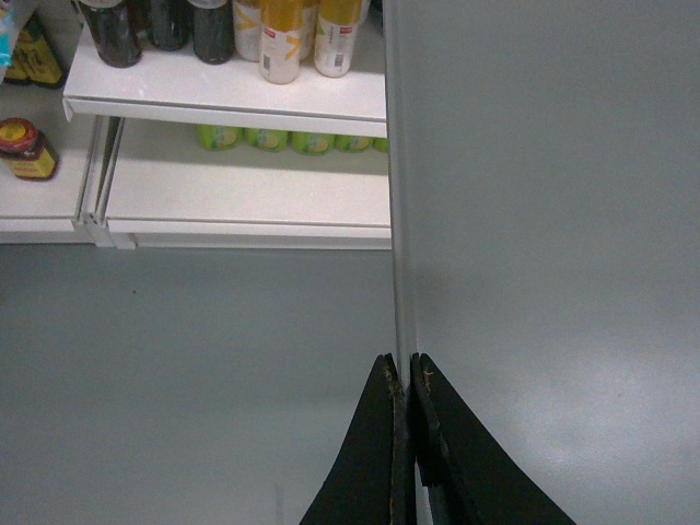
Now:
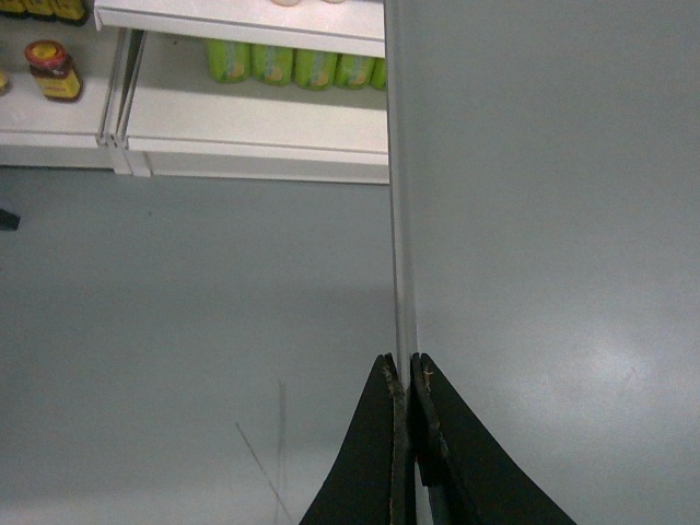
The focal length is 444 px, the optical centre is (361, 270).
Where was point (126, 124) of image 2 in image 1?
[106, 201]
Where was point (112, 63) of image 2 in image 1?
[90, 132]
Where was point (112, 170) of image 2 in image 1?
[93, 244]
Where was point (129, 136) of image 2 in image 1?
[109, 217]
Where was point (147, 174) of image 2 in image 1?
[131, 247]
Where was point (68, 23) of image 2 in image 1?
[43, 86]
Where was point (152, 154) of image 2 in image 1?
[135, 233]
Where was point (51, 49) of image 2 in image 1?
[21, 129]
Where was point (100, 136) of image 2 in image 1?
[76, 217]
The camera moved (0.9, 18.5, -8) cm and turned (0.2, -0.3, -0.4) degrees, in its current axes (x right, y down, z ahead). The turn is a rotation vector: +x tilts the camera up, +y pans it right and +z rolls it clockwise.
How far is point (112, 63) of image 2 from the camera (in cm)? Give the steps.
In image 1: (90, 132)
Lens distortion: small
Without the rotation = (90, 132) rotated by (-0.2, 0.3, 0.4) degrees = (94, 132)
Disparity in y = 132 - 63 = 69 px
Pixels from centre = 132 - 270 = -138 px
Depth = (focal length × move down - pixels from centre × move ahead) / disparity = (444 × 18.5 - (-138) × (-8)) / 69 = (8214 - 1104) / 69 = 7110 / 69 = 103.0 cm
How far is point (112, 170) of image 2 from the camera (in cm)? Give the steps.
In image 1: (93, 244)
Lens distortion: small
Without the rotation = (93, 244) rotated by (-0.2, 0.3, 0.4) degrees = (96, 244)
Disparity in y = 244 - 170 = 74 px
Pixels from centre = 244 - 270 = -26 px
Depth = (focal length × move down - pixels from centre × move ahead) / disparity = (444 × 18.5 - (-26) × (-8)) / 74 = (8214 - 208) / 74 = 8006 / 74 = 108.2 cm
